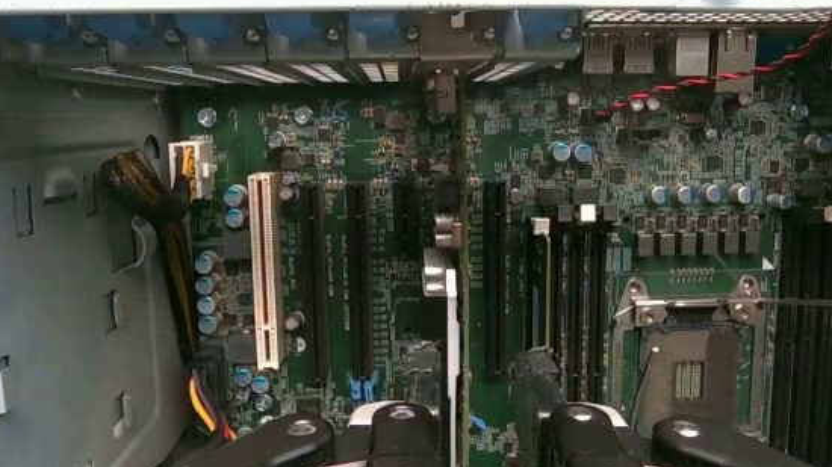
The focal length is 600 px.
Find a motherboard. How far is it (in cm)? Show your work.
Location: (605, 204)
Opposite edges: (198, 328), (780, 251)
Span in pixels = √((780 − 198)² + (328 − 251)²) = 587 px
True span ≈ 27.2 cm
Distance from the camera = focal length × true span / span in pixels = 600 × 27.2 / 587 = 27.8 cm
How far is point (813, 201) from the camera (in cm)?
28.0
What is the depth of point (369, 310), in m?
0.270
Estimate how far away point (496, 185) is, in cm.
26.1
